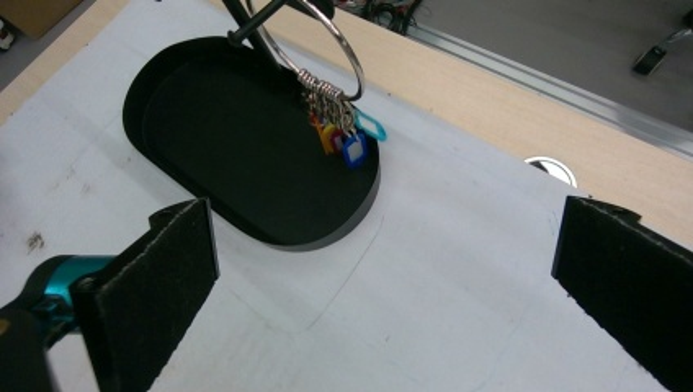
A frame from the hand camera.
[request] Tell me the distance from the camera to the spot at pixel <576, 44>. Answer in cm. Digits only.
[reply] 105.2
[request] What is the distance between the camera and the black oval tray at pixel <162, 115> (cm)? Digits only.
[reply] 39.8
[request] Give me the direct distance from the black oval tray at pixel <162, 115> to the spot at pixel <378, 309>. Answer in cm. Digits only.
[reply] 31.5
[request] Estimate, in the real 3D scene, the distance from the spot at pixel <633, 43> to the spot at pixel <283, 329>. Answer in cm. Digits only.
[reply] 127.2
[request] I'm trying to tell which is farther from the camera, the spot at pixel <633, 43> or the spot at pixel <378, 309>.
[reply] spot at pixel <633, 43>
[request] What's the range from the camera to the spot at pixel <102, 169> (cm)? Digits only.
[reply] 39.1
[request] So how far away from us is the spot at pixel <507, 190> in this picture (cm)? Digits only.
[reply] 30.5
